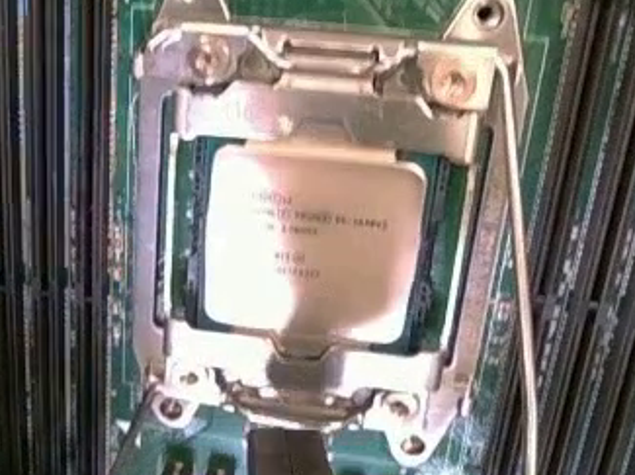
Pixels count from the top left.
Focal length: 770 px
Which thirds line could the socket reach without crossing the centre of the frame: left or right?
left
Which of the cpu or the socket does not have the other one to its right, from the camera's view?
the cpu
